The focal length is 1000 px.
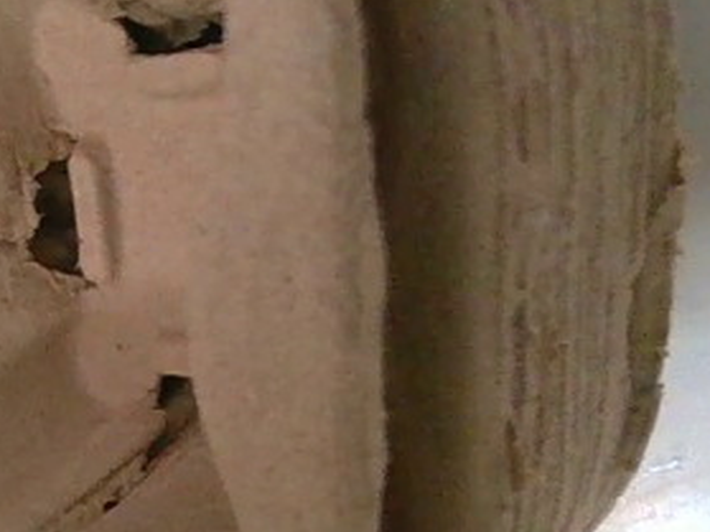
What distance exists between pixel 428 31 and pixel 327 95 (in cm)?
1.3

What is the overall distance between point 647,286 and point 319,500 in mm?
50

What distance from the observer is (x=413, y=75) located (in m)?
0.073

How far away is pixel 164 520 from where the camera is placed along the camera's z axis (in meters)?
0.113

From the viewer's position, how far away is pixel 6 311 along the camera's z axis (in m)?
0.133

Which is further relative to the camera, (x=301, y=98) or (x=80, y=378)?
(x=80, y=378)

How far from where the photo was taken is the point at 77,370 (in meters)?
0.135

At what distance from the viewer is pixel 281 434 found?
68 millimetres

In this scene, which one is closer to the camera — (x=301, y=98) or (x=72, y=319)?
(x=301, y=98)

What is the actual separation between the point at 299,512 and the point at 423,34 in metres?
0.034

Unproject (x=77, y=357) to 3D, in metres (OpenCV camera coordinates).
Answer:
(-0.039, 0.013, 0.136)

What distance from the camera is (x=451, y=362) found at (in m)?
0.077

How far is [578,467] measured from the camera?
0.315ft

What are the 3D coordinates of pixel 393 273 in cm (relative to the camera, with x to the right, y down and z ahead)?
(0.3, 0.1, 7.7)

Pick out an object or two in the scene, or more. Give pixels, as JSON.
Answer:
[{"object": "top carrier", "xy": [138, 146]}]

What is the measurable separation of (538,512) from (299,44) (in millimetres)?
48

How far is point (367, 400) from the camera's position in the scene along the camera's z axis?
0.066m

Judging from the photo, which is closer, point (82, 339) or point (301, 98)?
point (301, 98)
